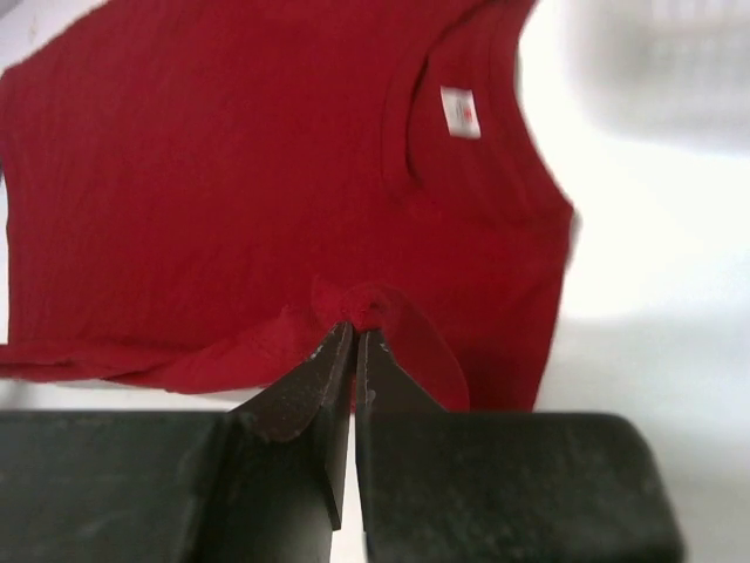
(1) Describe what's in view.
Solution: A dark two-finger gripper is pinching a bunched-up edge of a red garment that lies on a white surface.
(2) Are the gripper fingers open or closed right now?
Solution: The fingers are closed, with their tips together at the fabric.
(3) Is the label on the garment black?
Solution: No, it's white with a red mark.
(4) I'm about to grab the collar tag near column 458, row 109. How wide is it, in cm? Round it.
Solution: 2 cm
